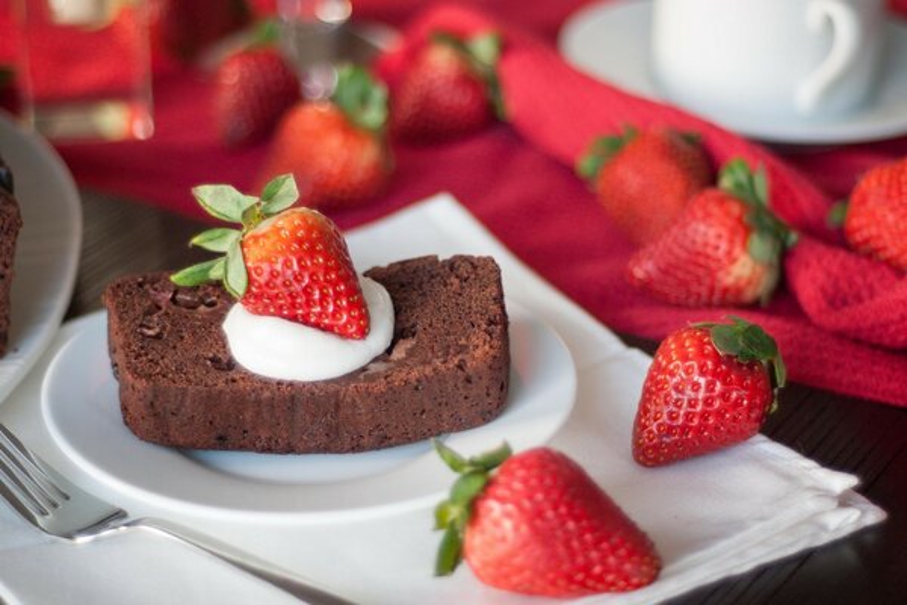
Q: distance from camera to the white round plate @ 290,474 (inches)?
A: about 22.5 inches
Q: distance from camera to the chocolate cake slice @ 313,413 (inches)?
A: about 22.5 inches
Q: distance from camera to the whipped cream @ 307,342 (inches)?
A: about 22.5 inches
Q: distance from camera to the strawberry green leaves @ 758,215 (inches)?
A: about 26.2 inches
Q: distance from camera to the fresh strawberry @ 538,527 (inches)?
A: about 20.0 inches
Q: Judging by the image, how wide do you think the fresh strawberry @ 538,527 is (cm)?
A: about 3.6 centimeters
